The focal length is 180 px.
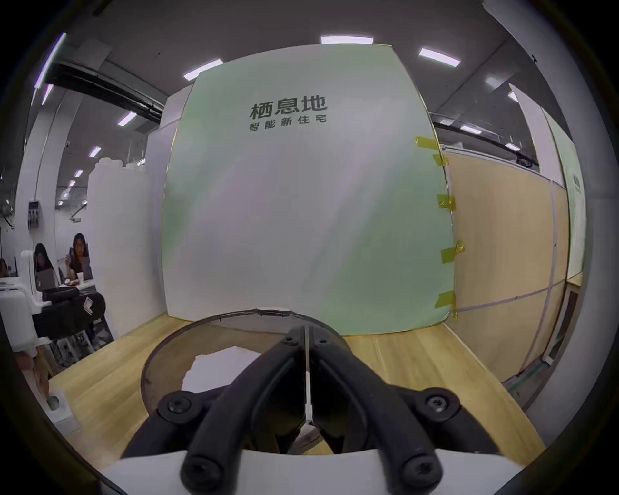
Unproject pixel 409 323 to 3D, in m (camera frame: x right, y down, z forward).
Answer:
(0.340, 0.255, 0.530)

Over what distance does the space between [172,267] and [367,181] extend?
816 mm

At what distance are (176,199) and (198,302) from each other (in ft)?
1.408

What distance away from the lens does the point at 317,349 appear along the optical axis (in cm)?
8.0

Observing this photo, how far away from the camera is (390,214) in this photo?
542 mm

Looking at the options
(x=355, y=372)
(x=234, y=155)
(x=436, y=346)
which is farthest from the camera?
(x=234, y=155)

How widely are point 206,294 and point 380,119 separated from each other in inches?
36.55

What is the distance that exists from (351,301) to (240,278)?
0.376 metres

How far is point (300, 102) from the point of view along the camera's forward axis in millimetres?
577

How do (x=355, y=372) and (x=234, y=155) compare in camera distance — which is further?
(x=234, y=155)

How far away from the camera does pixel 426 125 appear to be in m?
0.525

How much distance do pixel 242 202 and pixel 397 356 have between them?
0.685 metres

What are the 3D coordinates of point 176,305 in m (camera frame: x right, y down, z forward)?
(-0.566, 0.244, 0.624)

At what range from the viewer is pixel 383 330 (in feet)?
1.772

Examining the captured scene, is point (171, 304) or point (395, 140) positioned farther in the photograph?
point (171, 304)

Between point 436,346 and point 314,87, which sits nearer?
point 436,346

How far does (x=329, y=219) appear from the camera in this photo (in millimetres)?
562

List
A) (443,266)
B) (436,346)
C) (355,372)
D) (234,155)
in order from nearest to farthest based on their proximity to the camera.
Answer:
(355,372) → (436,346) → (443,266) → (234,155)

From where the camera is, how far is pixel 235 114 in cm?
60.2

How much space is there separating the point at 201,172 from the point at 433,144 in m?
0.911

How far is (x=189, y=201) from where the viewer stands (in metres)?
0.614

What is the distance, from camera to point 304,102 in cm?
57.5

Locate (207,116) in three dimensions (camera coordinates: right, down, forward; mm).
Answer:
(-471, -603, 615)
